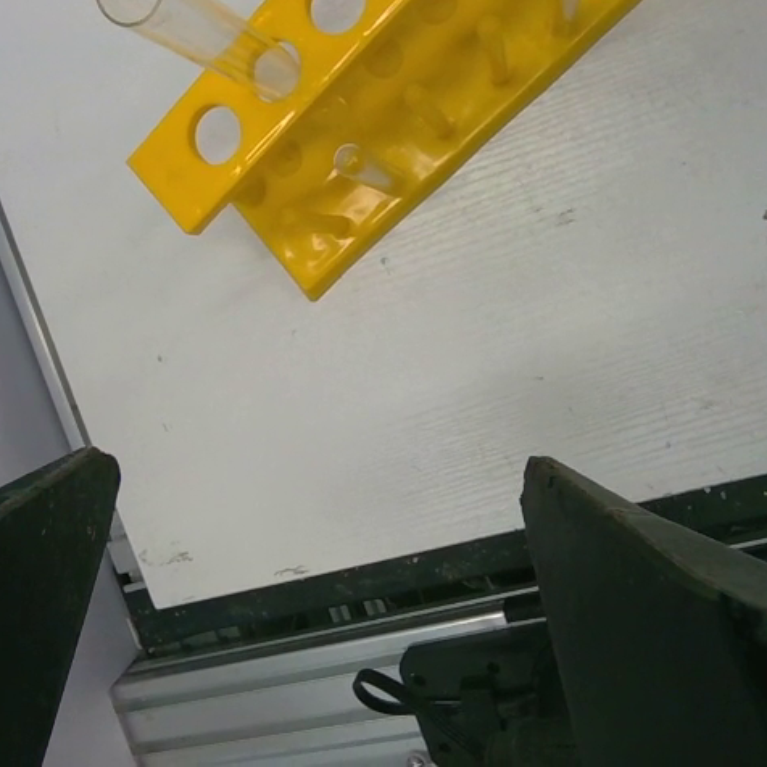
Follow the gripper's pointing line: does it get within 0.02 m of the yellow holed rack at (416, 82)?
no

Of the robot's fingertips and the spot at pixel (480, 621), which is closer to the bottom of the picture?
the spot at pixel (480, 621)

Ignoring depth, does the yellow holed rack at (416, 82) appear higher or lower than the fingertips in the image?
higher

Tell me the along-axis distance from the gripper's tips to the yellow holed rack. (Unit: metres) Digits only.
0.222

